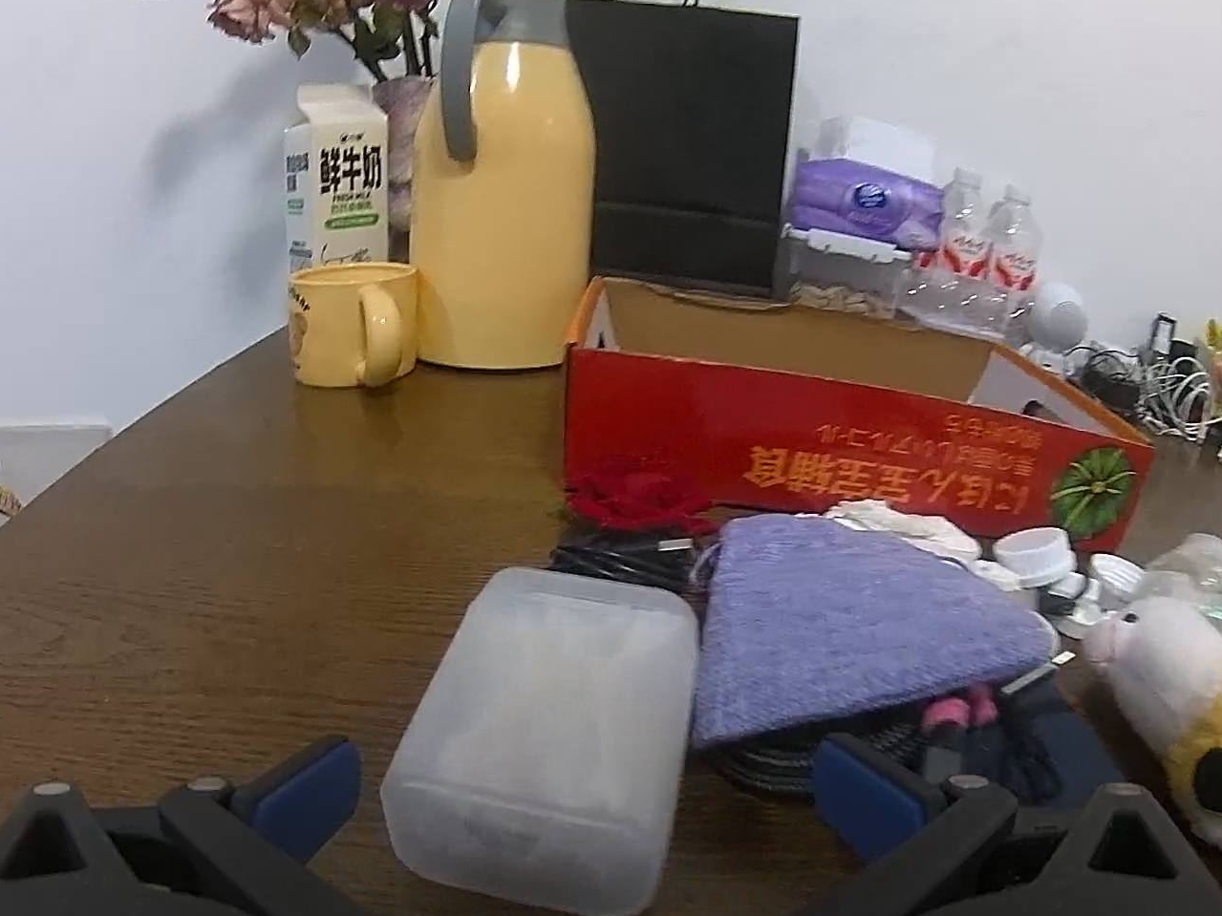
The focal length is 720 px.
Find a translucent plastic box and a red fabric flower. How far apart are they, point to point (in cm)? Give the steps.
Translucent plastic box: at (546, 736), depth ~ 15.7 cm
Red fabric flower: at (632, 495), depth ~ 29.1 cm
Gap across the image ~ 7.2 cm
Depth gap = 29.1 - 15.7 = 13.4 cm
Total distance = sqrt(gap across the image**2 + depth gap**2) = sqrt(7.2**2 + 13.4**2) = 15.2 cm
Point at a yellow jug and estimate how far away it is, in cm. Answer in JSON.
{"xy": [502, 204], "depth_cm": 45.4}
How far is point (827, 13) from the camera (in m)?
0.552
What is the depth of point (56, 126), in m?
0.599
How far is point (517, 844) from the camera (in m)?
0.144
